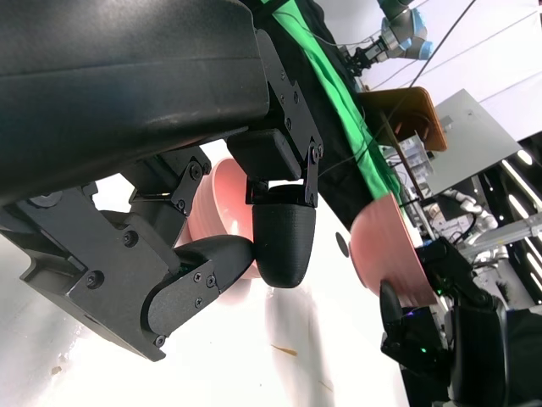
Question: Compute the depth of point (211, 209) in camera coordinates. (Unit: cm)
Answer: 27.6 cm

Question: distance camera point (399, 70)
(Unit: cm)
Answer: 186.6 cm

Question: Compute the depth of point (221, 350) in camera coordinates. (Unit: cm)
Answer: 27.9 cm

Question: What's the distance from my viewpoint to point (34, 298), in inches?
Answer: 7.0 in

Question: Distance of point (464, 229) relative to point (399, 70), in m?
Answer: 1.651 m

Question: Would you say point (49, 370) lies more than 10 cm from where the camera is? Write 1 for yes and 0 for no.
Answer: 1

